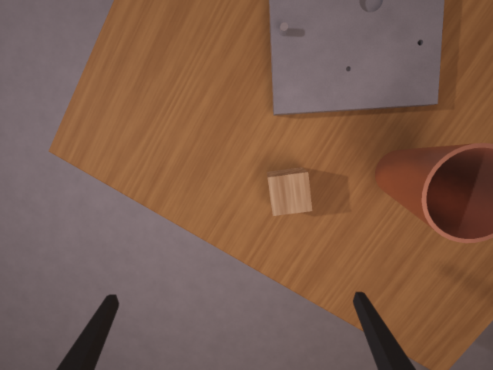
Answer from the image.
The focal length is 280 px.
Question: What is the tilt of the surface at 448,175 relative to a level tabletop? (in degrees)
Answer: 84 deg

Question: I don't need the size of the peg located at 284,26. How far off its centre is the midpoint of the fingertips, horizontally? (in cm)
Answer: 17.0cm

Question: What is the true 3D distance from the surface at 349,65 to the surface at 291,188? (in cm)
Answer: 12.6cm

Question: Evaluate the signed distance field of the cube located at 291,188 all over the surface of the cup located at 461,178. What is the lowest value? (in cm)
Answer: 7.1cm

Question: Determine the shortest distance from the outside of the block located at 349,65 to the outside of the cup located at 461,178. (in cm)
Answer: 4.1cm

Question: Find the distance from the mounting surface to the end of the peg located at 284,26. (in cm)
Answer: 1.4cm

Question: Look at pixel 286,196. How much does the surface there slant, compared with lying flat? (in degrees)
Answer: 0 deg

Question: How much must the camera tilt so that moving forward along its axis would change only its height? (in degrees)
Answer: 11 deg

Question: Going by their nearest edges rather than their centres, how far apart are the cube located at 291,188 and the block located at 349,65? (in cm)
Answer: 5.6cm

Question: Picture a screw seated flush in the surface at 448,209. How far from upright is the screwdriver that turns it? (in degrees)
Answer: 84 deg

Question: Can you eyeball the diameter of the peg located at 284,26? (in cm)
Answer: 0.7cm

